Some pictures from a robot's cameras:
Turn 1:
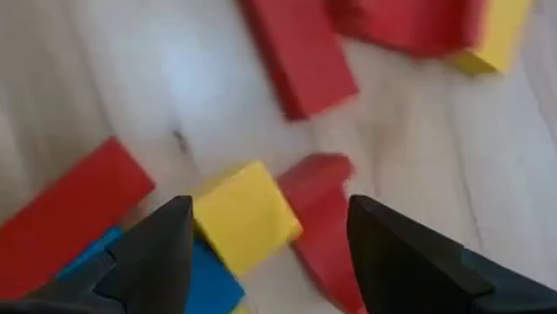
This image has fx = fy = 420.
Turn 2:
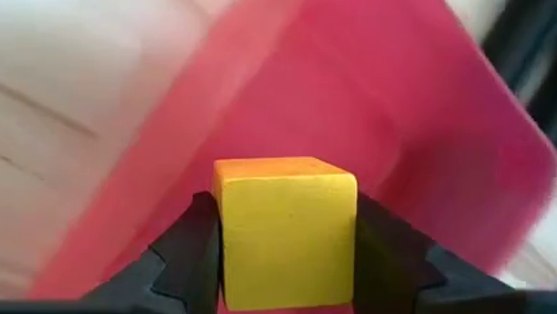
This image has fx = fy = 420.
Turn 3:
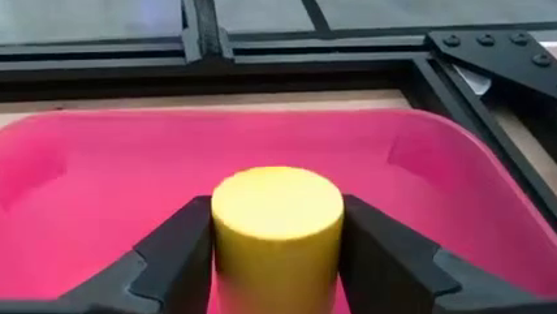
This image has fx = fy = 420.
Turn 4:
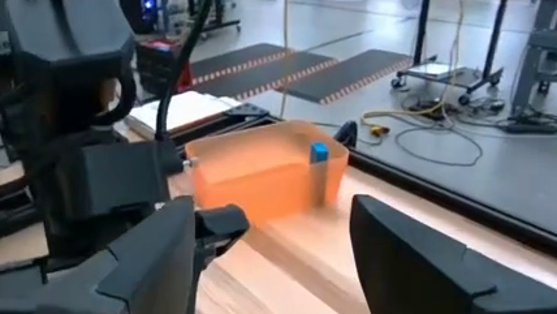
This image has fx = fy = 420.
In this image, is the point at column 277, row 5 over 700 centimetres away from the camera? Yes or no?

no

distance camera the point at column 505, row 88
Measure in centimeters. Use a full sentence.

In camera coordinates, the point at column 505, row 88 has a depth of 324.0 centimetres.

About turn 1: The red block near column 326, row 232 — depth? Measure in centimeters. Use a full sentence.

Relative to the camera, the red block near column 326, row 232 sits at a depth of 18.0 centimetres.

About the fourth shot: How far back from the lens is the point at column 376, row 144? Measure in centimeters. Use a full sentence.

The point at column 376, row 144 appears at a camera distance of 254.3 centimetres.

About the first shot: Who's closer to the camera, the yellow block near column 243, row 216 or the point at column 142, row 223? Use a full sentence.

When the yellow block near column 243, row 216 and the point at column 142, row 223 are compared by distance to the camera, the closer is the point at column 142, row 223.

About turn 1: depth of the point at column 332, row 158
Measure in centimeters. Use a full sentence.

The z-distance from the camera to the point at column 332, row 158 is 18.0 centimetres.

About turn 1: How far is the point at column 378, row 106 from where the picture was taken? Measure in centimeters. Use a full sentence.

The camera sees the point at column 378, row 106 at a depth of 20.2 centimetres.

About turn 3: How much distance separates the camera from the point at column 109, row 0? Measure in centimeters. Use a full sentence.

The camera is separated from the point at column 109, row 0 by 185.5 centimetres.

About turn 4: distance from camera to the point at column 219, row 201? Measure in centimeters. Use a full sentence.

The depth of the point at column 219, row 201 is 48.4 centimetres.

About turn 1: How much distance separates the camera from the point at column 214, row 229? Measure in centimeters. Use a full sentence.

Seen from the camera, the point at column 214, row 229 lies at a depth of 14.7 centimetres.

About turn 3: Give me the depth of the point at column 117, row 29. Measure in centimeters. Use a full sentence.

Relative to the camera, the point at column 117, row 29 sits at a depth of 171.3 centimetres.

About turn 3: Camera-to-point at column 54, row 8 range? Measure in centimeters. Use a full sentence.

From where the picture was taken, the point at column 54, row 8 is about 176.4 centimetres away.

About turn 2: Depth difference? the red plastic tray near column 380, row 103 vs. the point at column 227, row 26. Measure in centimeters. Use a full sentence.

The range offset of the red plastic tray near column 380, row 103 beyond the point at column 227, row 26 is 4.2 centimetres.

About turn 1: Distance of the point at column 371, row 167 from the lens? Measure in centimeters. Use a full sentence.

The point at column 371, row 167 lies at roughly 20.1 centimetres from the camera.

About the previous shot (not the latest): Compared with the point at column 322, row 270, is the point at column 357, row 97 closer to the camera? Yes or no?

no

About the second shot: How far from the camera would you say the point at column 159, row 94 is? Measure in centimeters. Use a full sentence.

Seen from the camera, the point at column 159, row 94 lies at a depth of 15.1 centimetres.

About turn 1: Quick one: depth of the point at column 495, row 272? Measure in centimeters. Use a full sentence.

The point at column 495, row 272 has a depth from the camera of 7.2 centimetres.

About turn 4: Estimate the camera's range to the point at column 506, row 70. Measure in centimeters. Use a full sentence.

The z-distance from the camera to the point at column 506, row 70 is 340.1 centimetres.

